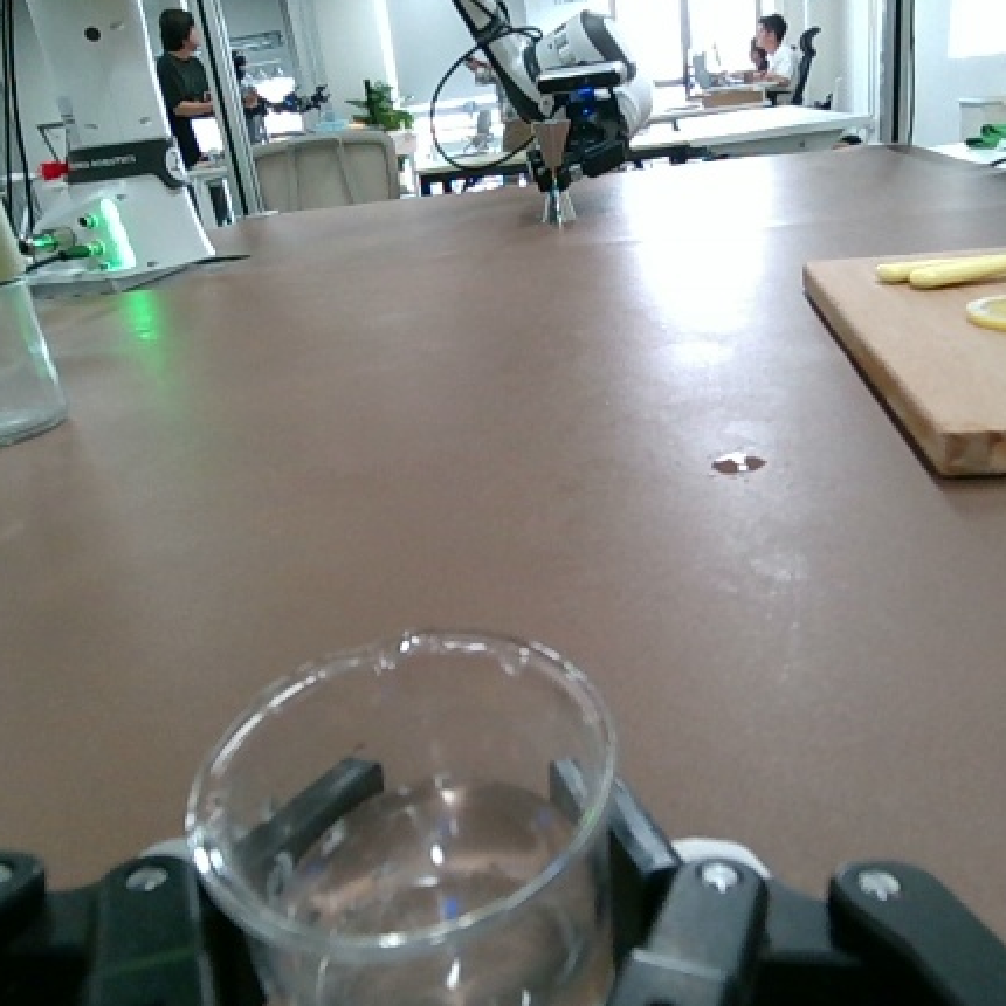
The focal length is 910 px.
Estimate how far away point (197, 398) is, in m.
0.534
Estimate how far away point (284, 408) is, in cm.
49.2
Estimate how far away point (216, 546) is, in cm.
33.6
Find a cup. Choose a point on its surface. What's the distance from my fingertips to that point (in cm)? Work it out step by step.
Where the fingertips would meet: at (477, 794), depth ≈ 16.4 cm
Cup: at (403, 801), depth ≈ 14.7 cm
Ahead = object depth - fingertip depth = 14.7 - 16.4 = -1.7 cm
Right of the fingertips ≈ -1.1 cm
Down from the fingertips ≈ -0.5 cm
Total distance = sqrt(ahead^2 + right^2 + down^2) = sqrt((-1.7)^2 + (-1.1)^2 + (-0.5)^2) = 2.1 cm
